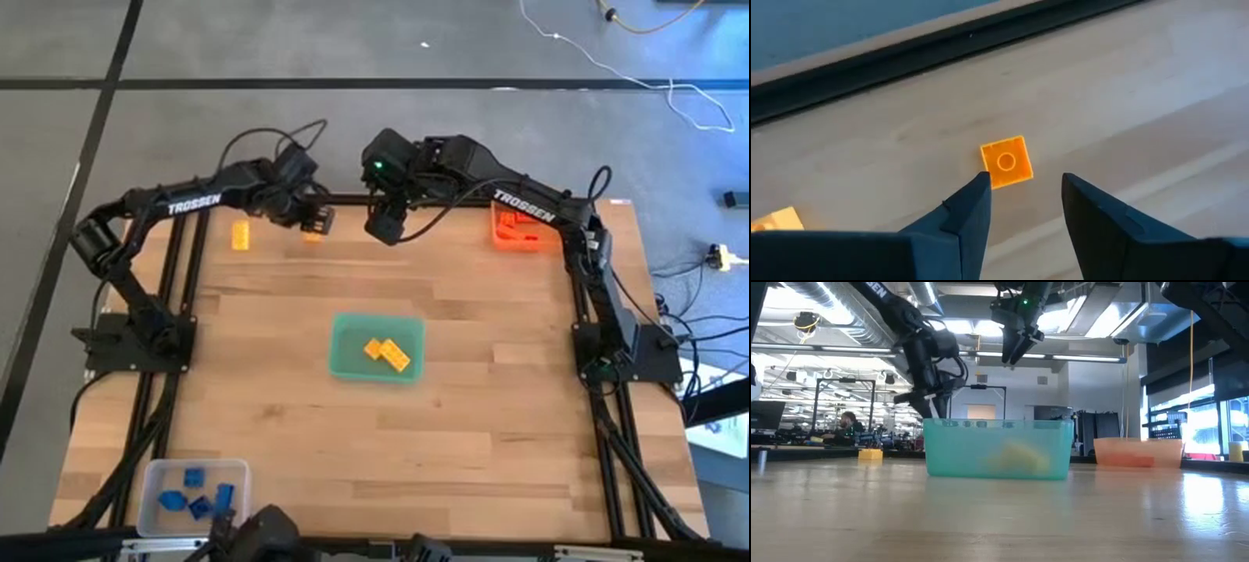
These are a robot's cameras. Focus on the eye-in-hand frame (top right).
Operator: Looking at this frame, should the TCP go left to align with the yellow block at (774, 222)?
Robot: Yes.
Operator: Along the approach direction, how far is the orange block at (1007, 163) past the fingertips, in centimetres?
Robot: 8 cm.
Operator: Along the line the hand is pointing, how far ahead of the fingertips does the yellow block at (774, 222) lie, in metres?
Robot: 0.04 m.
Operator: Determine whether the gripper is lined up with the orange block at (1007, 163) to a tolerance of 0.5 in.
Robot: No.
